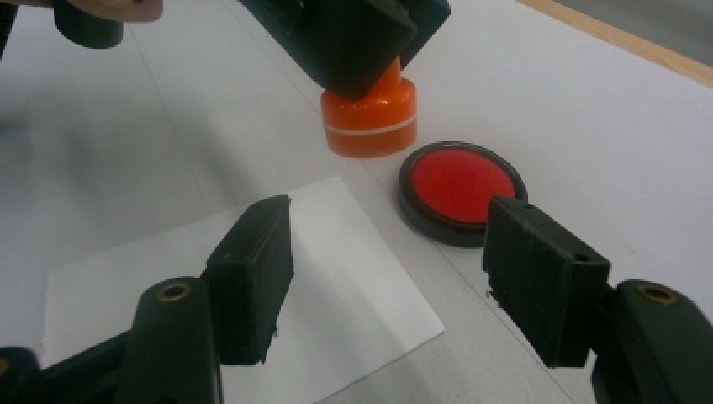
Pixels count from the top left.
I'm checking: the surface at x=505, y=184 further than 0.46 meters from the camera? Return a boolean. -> false
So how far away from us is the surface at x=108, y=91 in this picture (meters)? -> It's about 0.262 meters away.
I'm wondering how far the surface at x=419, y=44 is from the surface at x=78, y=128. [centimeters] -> Roughly 24.0 centimeters.
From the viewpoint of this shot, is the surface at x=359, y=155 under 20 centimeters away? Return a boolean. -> true
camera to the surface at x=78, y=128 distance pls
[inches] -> About 9.2 inches.
